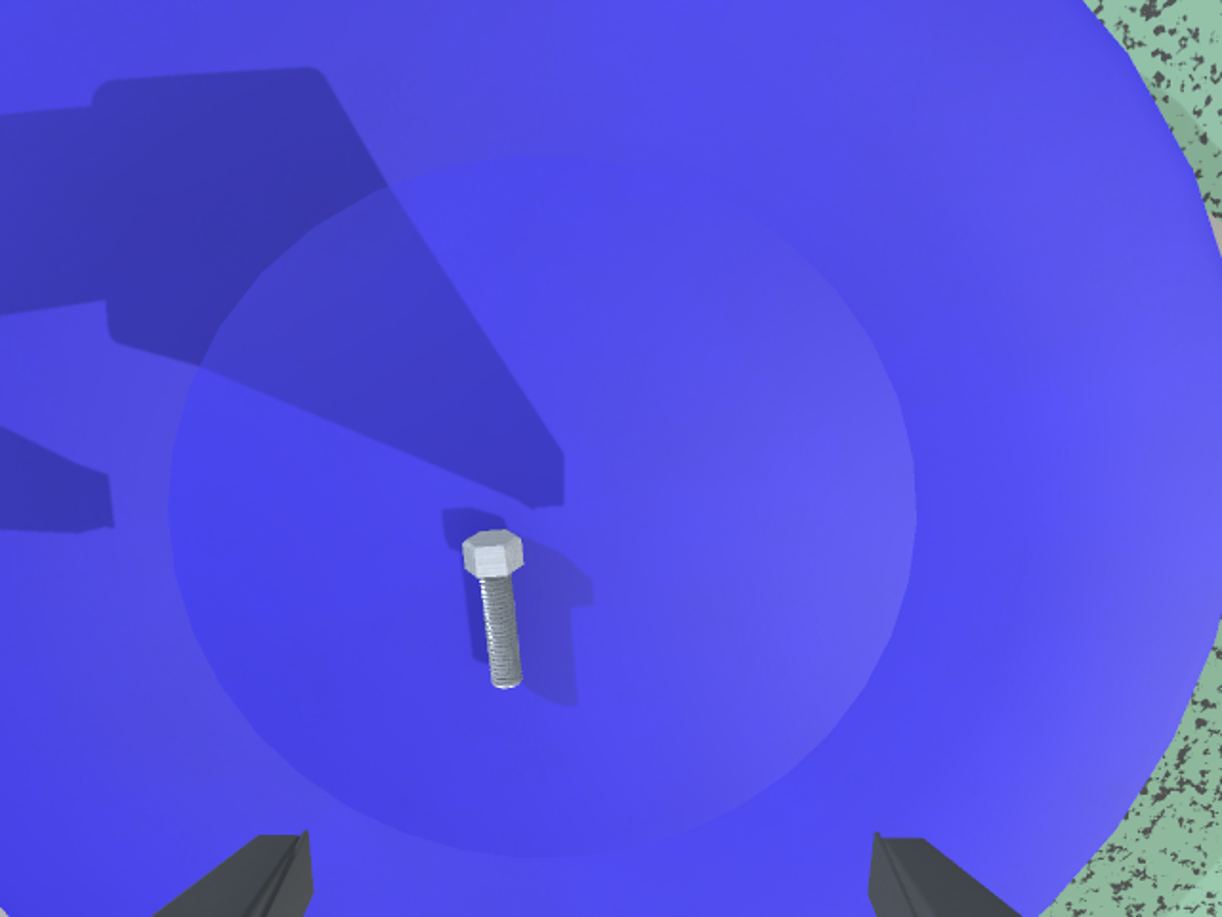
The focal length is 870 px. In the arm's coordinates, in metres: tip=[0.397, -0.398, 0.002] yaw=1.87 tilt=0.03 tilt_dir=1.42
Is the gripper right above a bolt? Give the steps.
Bolt: at (497, 598)
Going straight down, the gripper lands at: (585, 632)
Gap right in the picture: about -0.017 m
Gap up in the picture: about 0.010 m
Picture right, in the arm's axes = (cos(yaw), sin(yaw)) = (cos(1.87), sin(1.87)) = (-0.295, 0.956)
Picture up, in the arm's axes = (-sin(yaw), cos(yaw)) = (-0.956, -0.295)
Move = gap right * picture right + gap up * picture up = -0.017 * (-0.295, 0.956) + 0.010 * (-0.956, -0.295) = (-0.005, -0.019) m
Goal = tip + move = (0.397, -0.398) + (-0.005, -0.019) = (0.392, -0.417) m
Length of the move = sqrt((-0.005)^2 + (-0.019)^2) = 0.01965 m
Lined up (within 0.02 m)? 0.01965 < 0.02, so yes
